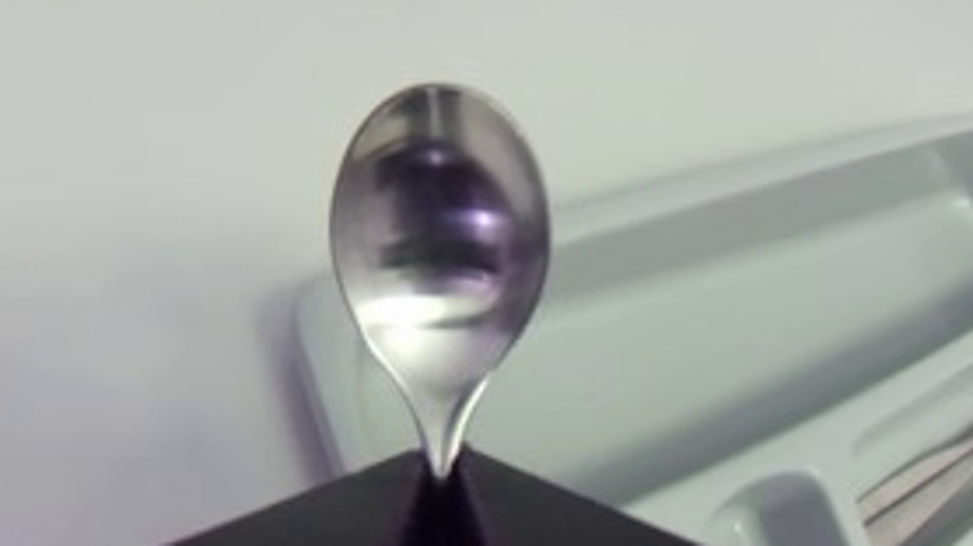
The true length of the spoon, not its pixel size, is 4.8 cm.
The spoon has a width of 2.5 cm.
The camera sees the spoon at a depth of 9.4 cm.
